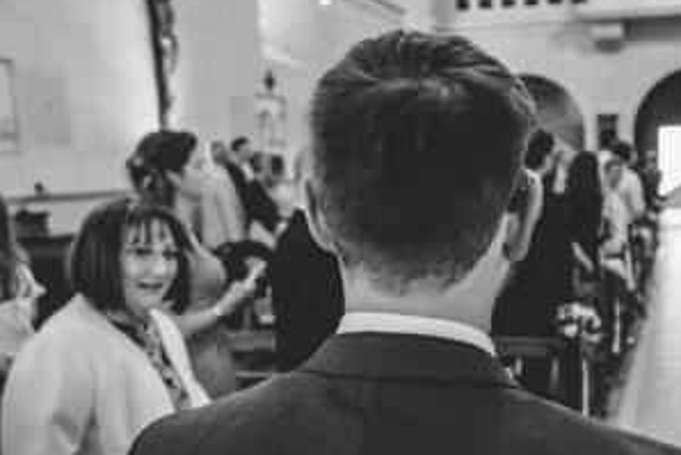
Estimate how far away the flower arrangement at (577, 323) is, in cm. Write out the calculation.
Edges: (557, 323), (601, 323)
Physical size ≈ 24.2 cm
Apparent size = 601 - 557 = 44 px
Focal length ≈ 900 px
Depth = focal length * physical size / apparent size = 900 * 24.2 / 44 = 495.0 cm
